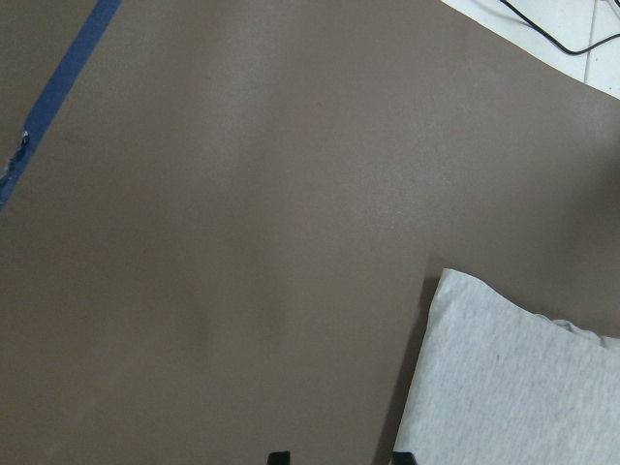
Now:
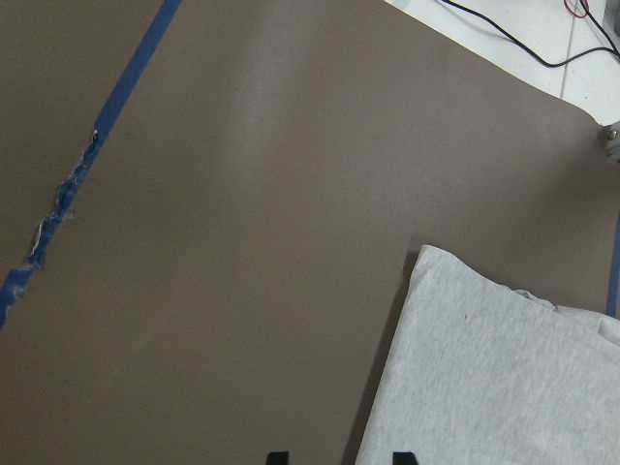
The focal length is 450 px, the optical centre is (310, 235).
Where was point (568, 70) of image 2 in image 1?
[590, 58]
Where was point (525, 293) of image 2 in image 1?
[566, 324]
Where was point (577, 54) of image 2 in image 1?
[600, 41]
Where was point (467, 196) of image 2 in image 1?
[495, 206]
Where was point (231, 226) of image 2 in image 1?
[203, 251]
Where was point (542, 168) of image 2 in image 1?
[580, 170]
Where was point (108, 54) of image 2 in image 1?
[43, 34]
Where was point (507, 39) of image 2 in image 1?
[523, 23]
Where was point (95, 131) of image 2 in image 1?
[25, 133]
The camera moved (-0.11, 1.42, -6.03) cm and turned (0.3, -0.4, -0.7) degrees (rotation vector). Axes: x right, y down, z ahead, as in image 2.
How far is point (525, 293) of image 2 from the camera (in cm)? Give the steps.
Match in image 1: (566, 324)
Lens distortion: small
With the camera's turn undone = (566, 324) rotated by (-0.3, 0.4, 0.7) degrees = (569, 330)
Shift in x = 569 - 525 = 44 px
Pixels from centre = 569 - 310 = 259 px
Depth = (focal length × move right - pixels from centre × move ahead) / shift = (450 × (-0.11) - 259 × (-6.03)) / 44 = (-49.5 - (-1561.77)) / 44 = 1512.27 / 44 = 34.4 cm
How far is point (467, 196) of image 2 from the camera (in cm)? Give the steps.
Match in image 1: (495, 206)
Lens distortion: small
With the camera's turn undone = (495, 206) rotated by (-0.3, 0.4, 0.7) degrees = (499, 211)
Shift in x = 499 - 467 = 32 px
Pixels from centre = 499 - 310 = 189 px
Depth = (focal length × move right - pixels from centre × move ahead) / shift = (450 × (-0.11) - 189 × (-6.03)) / 32 = (-49.5 - (-1139.67)) / 32 = 1090.17 / 32 = 34.1 cm
